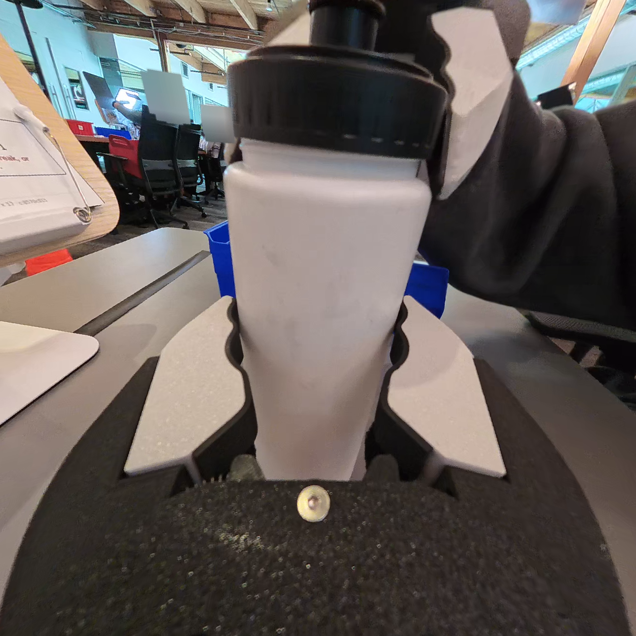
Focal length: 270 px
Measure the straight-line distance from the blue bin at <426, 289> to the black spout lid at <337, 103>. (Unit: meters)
0.28 m
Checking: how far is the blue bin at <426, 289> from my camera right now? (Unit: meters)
0.31 m
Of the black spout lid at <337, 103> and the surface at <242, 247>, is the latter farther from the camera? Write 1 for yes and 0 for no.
1
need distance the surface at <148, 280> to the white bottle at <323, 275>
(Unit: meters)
0.42 m
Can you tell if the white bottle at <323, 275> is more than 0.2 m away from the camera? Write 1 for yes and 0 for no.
0
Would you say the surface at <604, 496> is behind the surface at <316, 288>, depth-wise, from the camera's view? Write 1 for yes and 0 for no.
1
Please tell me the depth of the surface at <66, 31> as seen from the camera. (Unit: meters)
4.86 m
